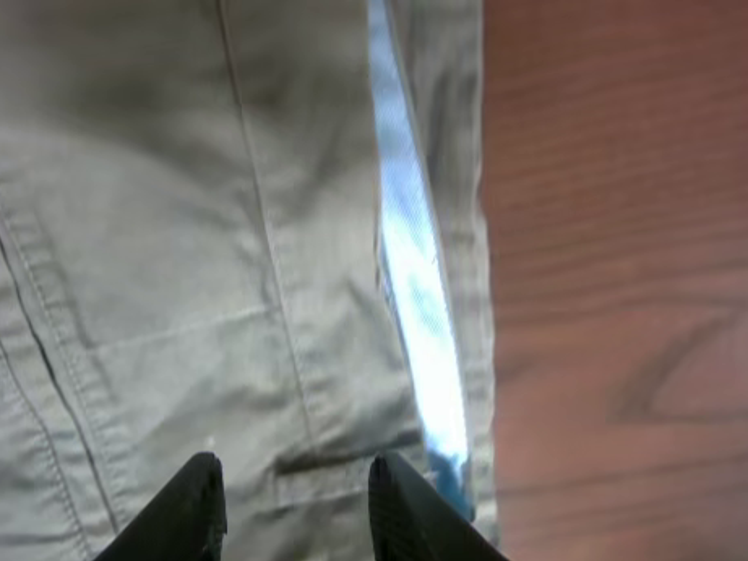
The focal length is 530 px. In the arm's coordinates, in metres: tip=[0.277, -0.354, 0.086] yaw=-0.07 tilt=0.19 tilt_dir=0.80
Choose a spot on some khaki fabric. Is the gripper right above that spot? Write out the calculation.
Khaki fabric: at (83, 307)
Spot straight below the gripper: (263, 307)
Offset right in the picture ≈ -0.061 m
Offset up in the picture ≈ 0.002 m
Picture right, in the arm's axes = (cos(yaw), sin(yaw)) = (cos(-0.07), sin(-0.07)) = (0.998, -0.070)
Picture up, in the arm's axes = (-sin(yaw), cos(yaw)) = (0.070, 0.998)
Move = offset right × picture right + offset up × picture up = -0.061 × (0.998, -0.070) + 0.002 × (0.070, 0.998) = (-0.061, 0.006) m
Target = tip + move = (0.277, -0.354) + (-0.061, 0.006) = (0.216, -0.348) m
Distance to move = √((-0.061)² + 0.006²) = 0.061 m
Lined up (within 0.02 m)? 0.061 ≥ 0.02, so no
